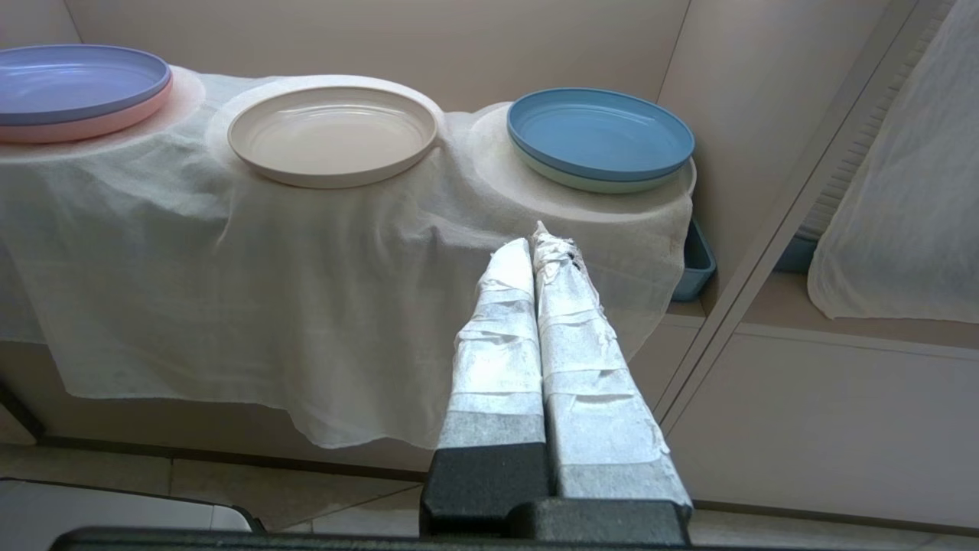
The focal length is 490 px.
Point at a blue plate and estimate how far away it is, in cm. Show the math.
Pixel: (596, 132)
Endpoints: (508, 124), (694, 145)
Span in pixels = √((694 − 508)² + (145 − 124)²) = 187 px
Real span ≈ 18.9 cm
Depth = focal length × real span / span in pixels = 490 × 18.9 / 187 = 49.5 cm
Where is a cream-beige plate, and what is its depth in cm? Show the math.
Pixel: (327, 138)
Endpoints: (228, 137), (434, 137)
Span in pixels = 434 − 228 = 206 px
Real span ≈ 19.5 cm
Depth = focal length × real span / span in pixels = 490 × 19.5 / 206 = 46.4 cm
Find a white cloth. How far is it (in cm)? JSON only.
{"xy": [896, 261], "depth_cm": 49.1}
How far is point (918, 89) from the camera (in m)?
0.365
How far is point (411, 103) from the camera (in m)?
0.545
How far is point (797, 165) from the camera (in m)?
0.368
